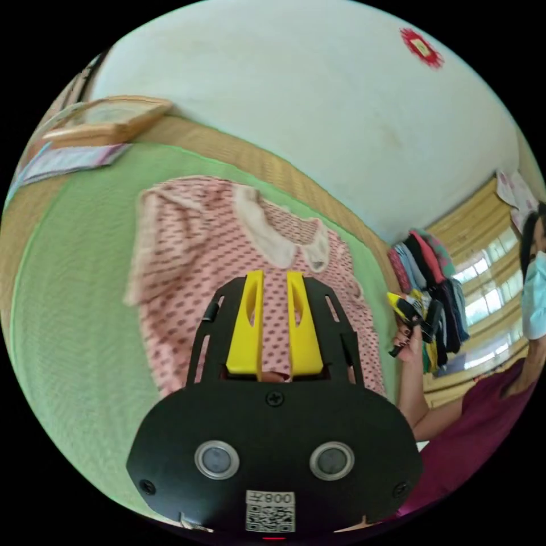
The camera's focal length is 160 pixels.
At what distance from the camera does point x=193, y=278 appear? I need it in inches. Tell me briefly.

Around 8.8 inches.

How far into the scene is point x=160, y=321, counting from the camera? I need it in inches. Tell me briefly.

Depth: 6.8 inches.

Point x=404, y=377 is how far from the camera? I need it in inches. Tell me briefly.

Somewhere near 20.3 inches.

Looking at this photo, what's the depth of point x=193, y=261? I need it in inches. Tell me briefly.

I'd estimate 9.2 inches.

Guess how far point x=205, y=282 is from the lens. I need it in inches. Tell me briefly.

Roughly 9.1 inches from the viewpoint.

